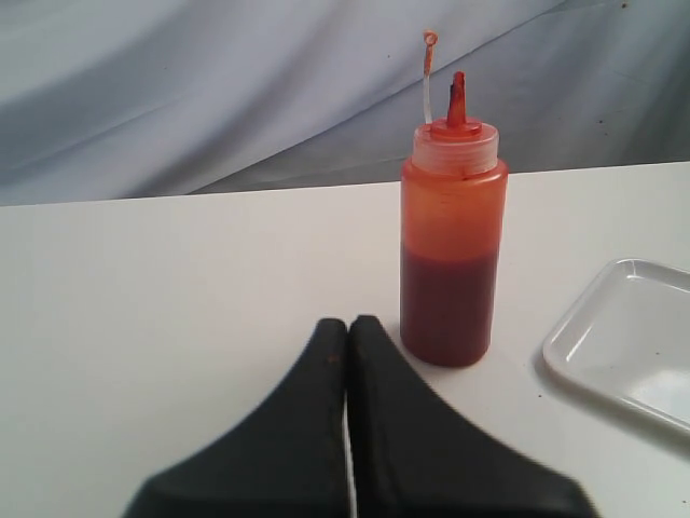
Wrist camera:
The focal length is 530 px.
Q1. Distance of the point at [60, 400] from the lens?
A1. 0.383 m

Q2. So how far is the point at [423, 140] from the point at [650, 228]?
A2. 0.367 m

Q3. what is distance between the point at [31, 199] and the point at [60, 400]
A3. 1.019 m

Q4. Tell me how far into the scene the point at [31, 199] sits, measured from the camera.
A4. 1.237 m

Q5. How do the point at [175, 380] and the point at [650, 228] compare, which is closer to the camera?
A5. The point at [175, 380]

